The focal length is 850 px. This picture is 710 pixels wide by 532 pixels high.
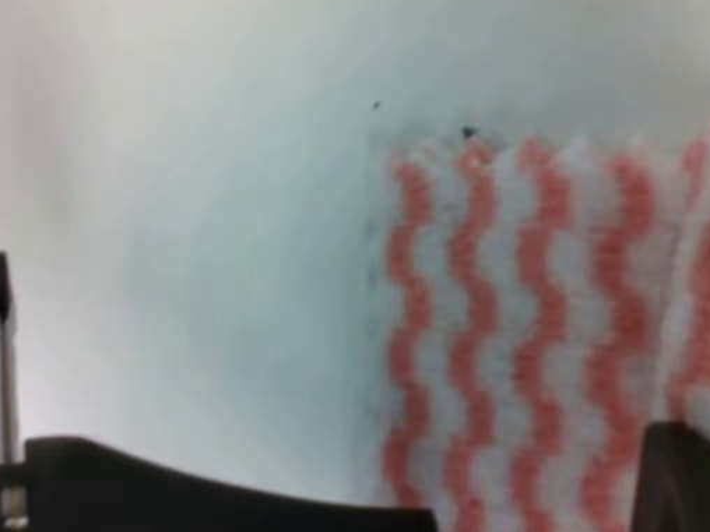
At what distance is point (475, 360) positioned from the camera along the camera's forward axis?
16.4cm

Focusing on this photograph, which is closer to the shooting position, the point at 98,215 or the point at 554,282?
the point at 554,282

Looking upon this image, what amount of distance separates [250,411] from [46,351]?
0.202 feet

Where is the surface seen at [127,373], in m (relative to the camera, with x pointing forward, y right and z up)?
(0.209, -0.055, -0.026)

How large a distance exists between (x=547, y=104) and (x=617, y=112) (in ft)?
0.044

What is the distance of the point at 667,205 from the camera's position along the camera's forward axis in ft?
0.491

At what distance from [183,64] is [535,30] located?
0.082 metres

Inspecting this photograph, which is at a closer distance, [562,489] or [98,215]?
[562,489]

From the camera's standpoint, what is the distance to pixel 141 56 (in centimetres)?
20.5

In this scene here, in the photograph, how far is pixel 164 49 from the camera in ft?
0.665

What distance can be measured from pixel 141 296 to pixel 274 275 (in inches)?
1.46

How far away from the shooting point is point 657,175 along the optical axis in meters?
0.151

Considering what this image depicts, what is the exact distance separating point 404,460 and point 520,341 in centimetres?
3.5

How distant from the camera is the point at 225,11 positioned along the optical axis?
0.641ft

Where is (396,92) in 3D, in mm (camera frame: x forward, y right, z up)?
(178, 9, 36)

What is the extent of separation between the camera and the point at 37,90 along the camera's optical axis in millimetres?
219

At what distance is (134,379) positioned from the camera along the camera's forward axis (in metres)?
0.208

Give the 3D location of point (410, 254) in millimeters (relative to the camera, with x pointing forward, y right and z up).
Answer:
(172, 11, 2)

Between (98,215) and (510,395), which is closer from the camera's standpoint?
(510,395)

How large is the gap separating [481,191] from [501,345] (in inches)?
1.17

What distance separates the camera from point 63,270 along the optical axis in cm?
21.7
